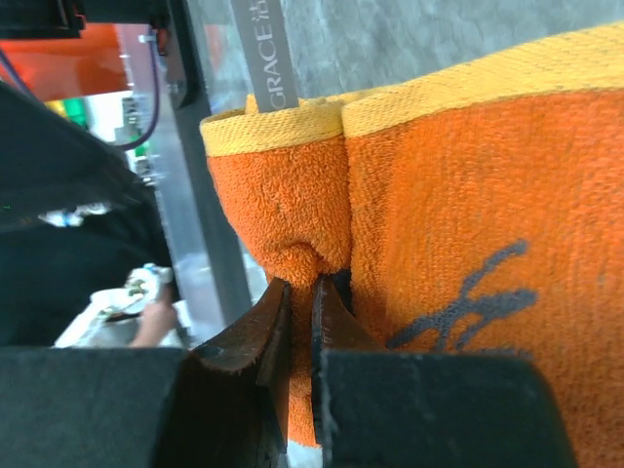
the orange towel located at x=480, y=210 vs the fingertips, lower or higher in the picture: higher
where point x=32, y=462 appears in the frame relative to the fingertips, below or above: below
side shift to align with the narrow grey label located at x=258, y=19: 1.1 centimeters left
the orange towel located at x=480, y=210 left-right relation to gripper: right
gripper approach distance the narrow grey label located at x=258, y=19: 2.4 centimeters
